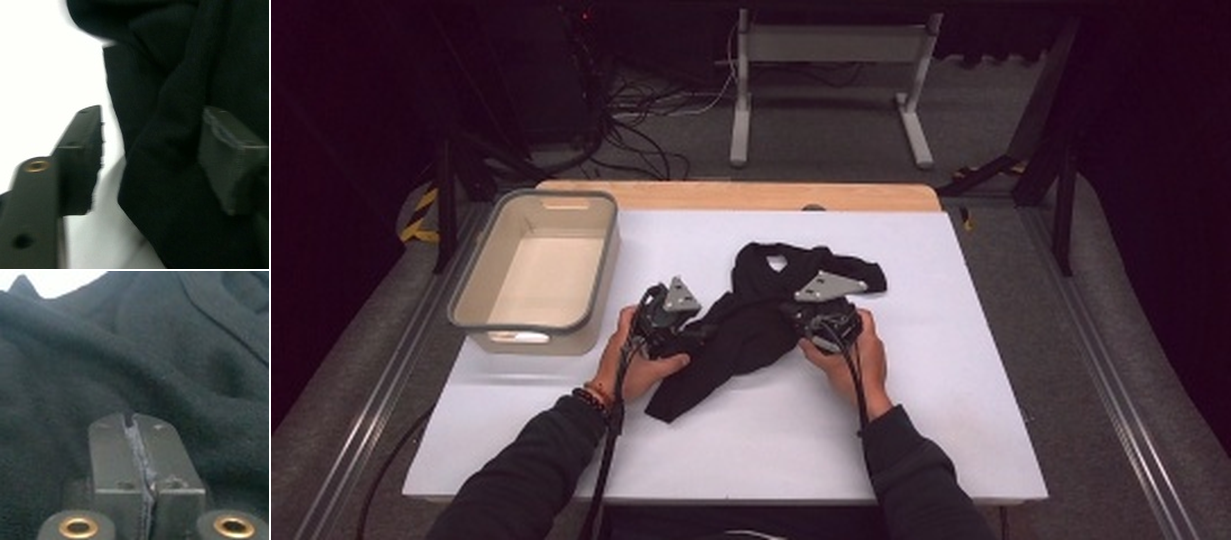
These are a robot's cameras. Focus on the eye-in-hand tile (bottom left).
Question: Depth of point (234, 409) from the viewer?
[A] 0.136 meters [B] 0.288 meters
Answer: A

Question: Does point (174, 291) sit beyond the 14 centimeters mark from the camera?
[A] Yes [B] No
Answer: A

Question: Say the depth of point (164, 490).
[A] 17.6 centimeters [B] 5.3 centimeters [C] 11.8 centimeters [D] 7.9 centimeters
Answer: D

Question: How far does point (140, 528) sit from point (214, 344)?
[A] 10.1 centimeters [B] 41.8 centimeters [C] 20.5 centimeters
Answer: A

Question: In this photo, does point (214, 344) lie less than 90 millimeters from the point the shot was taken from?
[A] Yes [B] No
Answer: B

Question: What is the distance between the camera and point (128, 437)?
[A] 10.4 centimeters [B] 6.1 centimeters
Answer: A

